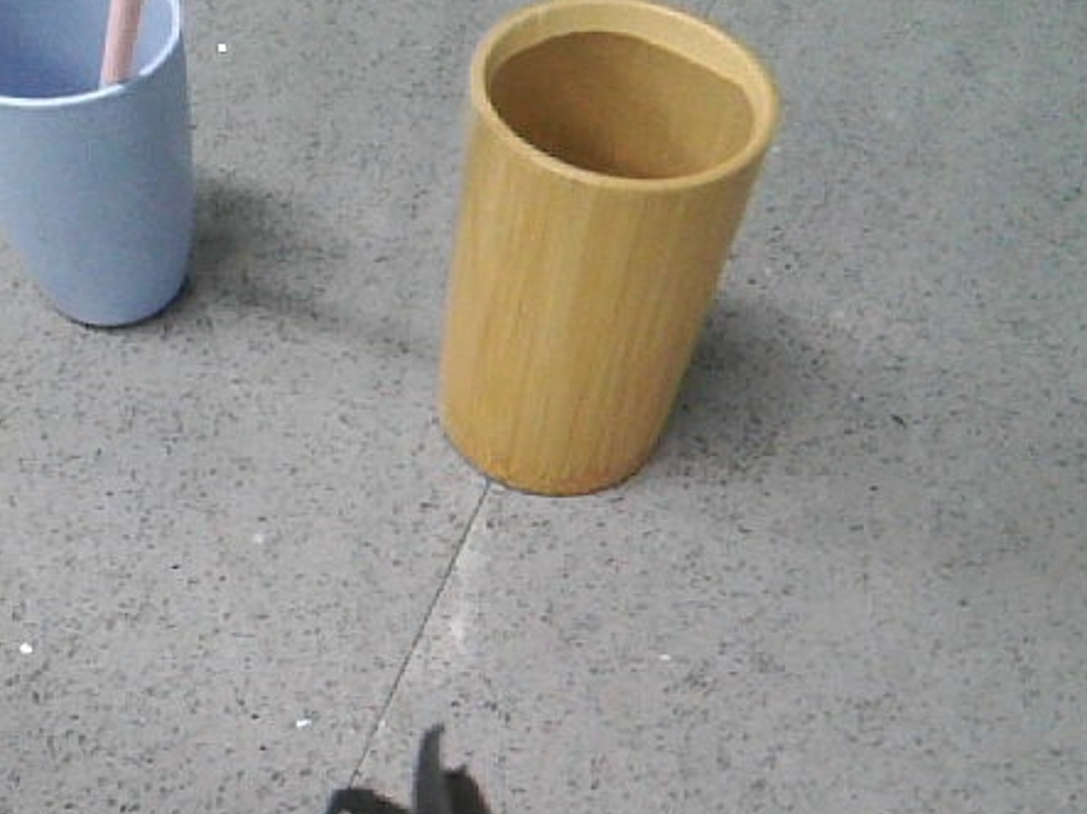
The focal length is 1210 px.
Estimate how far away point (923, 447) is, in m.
0.422
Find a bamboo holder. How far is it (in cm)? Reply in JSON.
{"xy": [624, 118], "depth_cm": 36.6}
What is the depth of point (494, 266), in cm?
34.0
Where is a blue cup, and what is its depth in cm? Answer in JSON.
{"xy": [79, 163], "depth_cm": 36.7}
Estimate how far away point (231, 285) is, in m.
0.458
